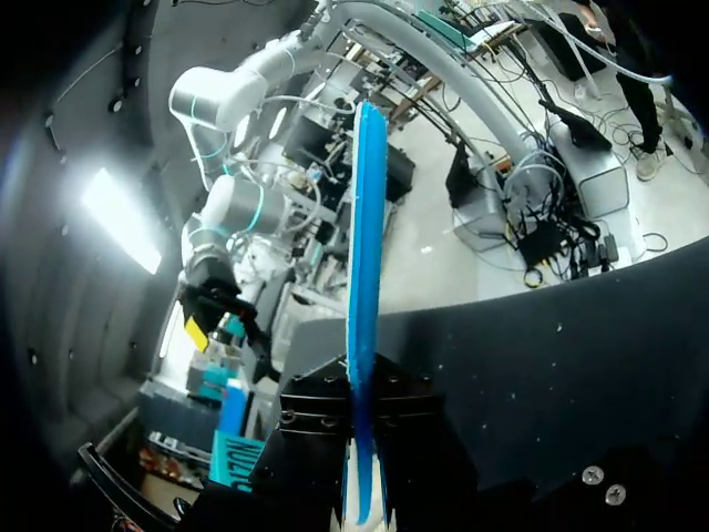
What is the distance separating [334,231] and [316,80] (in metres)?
4.653

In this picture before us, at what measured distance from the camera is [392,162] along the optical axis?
6.737 ft

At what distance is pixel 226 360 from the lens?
4628 millimetres

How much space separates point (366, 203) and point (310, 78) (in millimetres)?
6465

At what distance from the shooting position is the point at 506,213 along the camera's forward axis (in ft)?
2.679

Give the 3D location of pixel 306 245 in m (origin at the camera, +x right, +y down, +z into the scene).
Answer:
(-0.890, -0.438, 3.471)

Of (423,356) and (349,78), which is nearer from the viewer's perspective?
(423,356)

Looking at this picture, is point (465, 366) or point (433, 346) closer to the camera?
point (465, 366)

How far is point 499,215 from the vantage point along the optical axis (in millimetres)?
783

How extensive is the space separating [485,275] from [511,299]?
2.836 feet

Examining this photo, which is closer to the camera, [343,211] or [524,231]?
[524,231]

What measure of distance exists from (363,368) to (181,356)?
6100 millimetres

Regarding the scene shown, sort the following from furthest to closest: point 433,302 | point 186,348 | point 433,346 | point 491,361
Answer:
point 186,348
point 433,302
point 433,346
point 491,361

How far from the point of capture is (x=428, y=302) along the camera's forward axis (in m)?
1.311

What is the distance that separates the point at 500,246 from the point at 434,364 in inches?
35.83

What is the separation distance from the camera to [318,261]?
334.9 cm

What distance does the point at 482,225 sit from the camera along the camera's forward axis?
0.849 metres

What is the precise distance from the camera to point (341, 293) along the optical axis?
7.612 ft

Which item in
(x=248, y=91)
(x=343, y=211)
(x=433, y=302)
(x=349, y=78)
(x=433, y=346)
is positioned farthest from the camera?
(x=349, y=78)

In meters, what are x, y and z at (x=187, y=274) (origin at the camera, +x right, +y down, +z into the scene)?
(-0.306, 0.000, 0.320)

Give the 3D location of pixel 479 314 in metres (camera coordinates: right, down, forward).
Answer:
(0.112, 0.039, 0.209)

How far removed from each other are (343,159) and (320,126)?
501 mm

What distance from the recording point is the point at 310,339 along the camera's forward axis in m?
0.546
